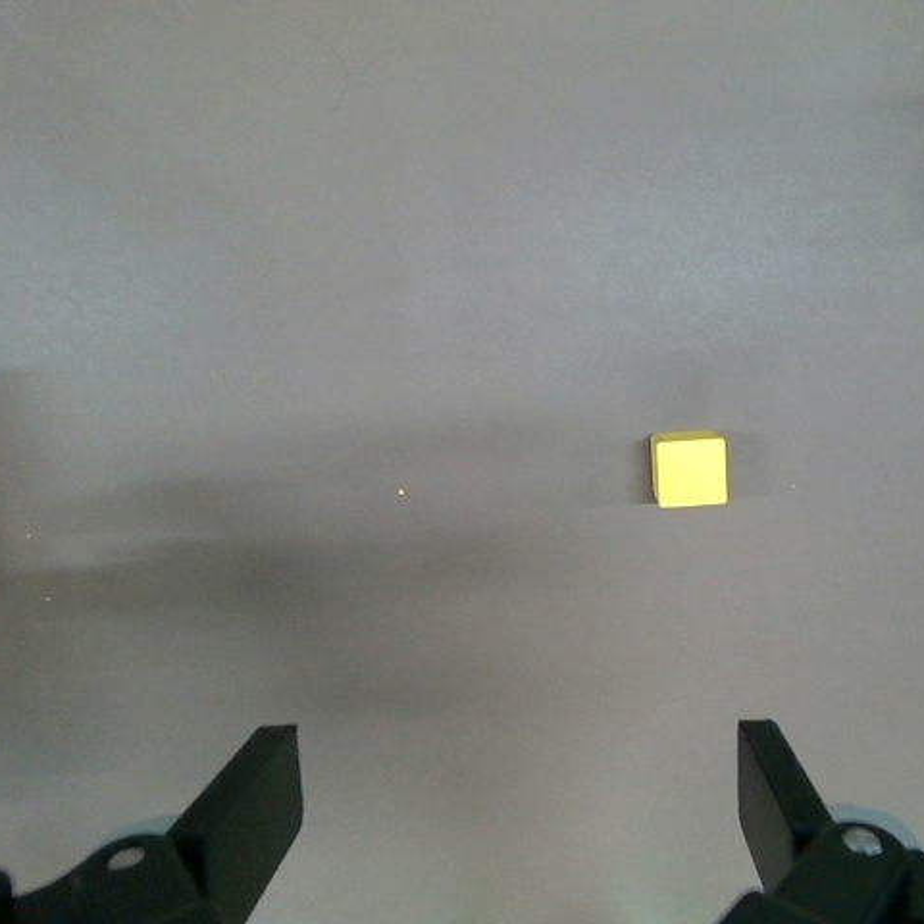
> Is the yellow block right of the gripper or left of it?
right
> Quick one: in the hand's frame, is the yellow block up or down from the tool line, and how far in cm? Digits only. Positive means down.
-2
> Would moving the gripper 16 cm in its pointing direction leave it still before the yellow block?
Yes
